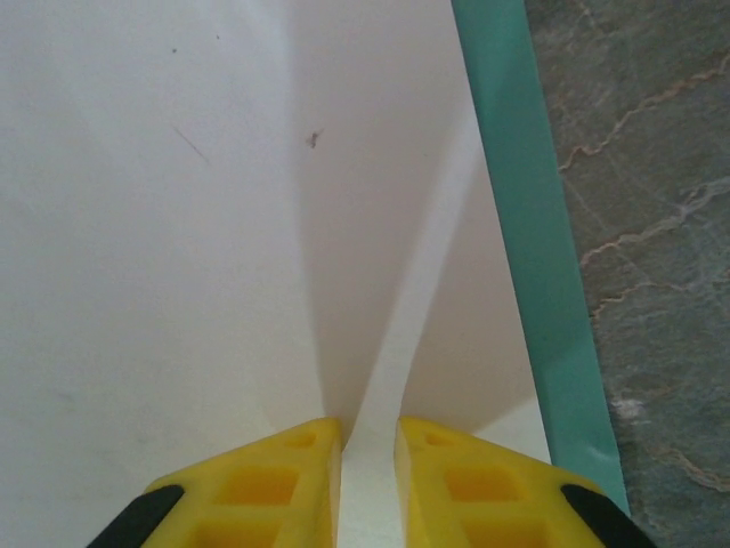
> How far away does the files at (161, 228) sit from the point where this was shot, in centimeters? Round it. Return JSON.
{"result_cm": 9}
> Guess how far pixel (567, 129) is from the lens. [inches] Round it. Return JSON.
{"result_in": 3}
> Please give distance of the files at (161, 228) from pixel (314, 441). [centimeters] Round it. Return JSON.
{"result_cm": 5}
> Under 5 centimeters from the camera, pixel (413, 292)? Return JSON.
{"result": false}
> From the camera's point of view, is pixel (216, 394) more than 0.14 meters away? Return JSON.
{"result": false}
